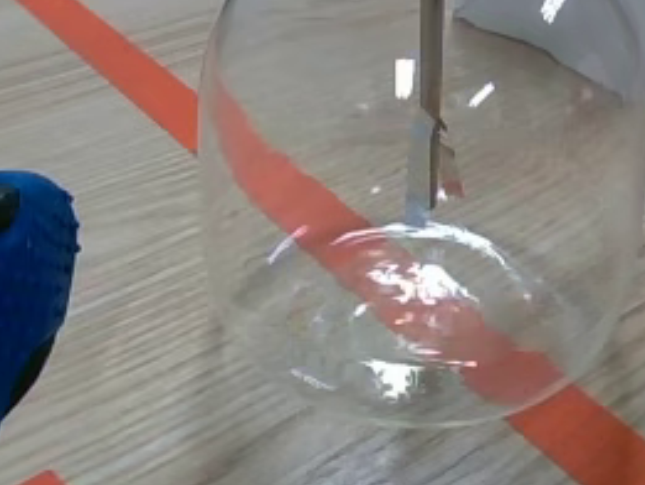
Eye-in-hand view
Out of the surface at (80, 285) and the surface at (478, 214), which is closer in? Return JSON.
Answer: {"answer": "surface at (478, 214)"}
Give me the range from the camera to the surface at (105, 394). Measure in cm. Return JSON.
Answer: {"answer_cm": 21.1}
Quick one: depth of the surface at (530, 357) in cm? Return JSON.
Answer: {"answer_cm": 18.3}
